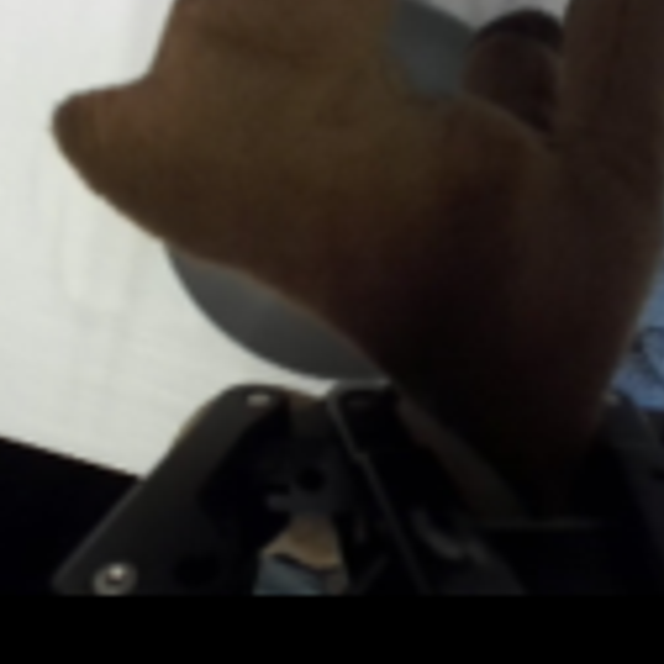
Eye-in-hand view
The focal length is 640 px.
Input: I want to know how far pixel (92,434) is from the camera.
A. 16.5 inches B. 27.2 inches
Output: A.
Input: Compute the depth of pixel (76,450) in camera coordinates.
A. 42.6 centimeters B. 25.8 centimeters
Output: A.
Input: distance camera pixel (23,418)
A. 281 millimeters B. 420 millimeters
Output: B.
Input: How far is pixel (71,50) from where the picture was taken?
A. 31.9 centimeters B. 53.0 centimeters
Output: A.
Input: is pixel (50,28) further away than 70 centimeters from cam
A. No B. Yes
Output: A.
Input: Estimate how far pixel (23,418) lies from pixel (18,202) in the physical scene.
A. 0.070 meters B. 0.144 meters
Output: B.
